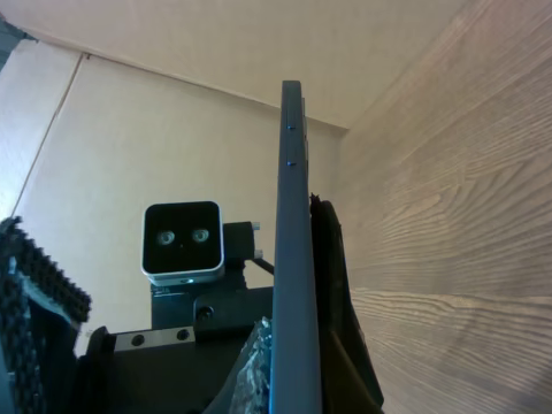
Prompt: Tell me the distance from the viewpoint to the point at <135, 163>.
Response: 35.0 inches

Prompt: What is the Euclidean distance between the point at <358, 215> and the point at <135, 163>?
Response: 20.9 inches

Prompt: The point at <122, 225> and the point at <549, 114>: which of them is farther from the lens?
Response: the point at <122, 225>

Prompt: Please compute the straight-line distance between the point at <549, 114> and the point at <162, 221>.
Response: 12.4 inches

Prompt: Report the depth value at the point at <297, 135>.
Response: 4.7 inches

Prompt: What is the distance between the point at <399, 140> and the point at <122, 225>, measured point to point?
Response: 24.4 inches

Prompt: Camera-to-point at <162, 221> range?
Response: 8.3 inches

